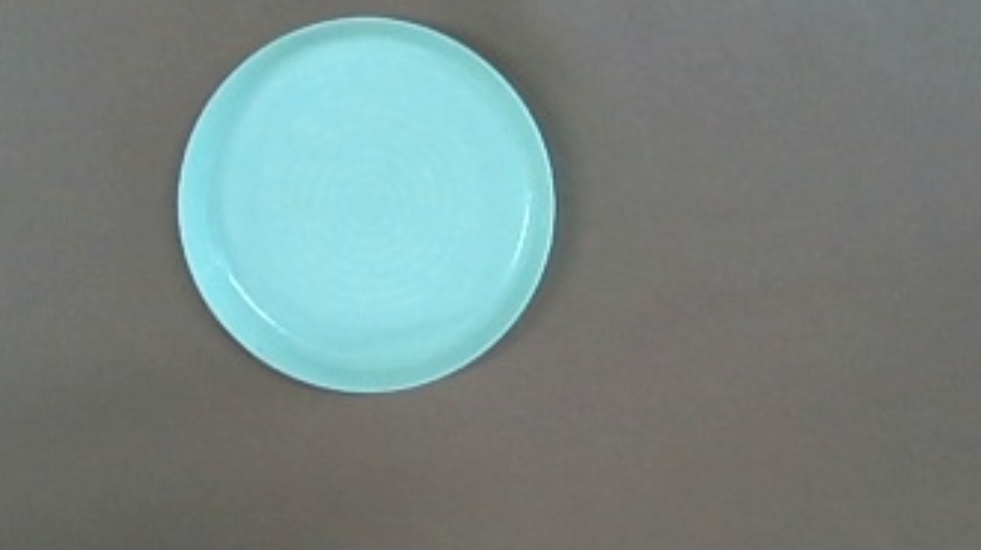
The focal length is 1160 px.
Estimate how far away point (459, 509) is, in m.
0.593
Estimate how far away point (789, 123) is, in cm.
57.8
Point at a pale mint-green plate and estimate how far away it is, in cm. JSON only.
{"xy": [370, 194], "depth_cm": 58.1}
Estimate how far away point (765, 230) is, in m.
0.582
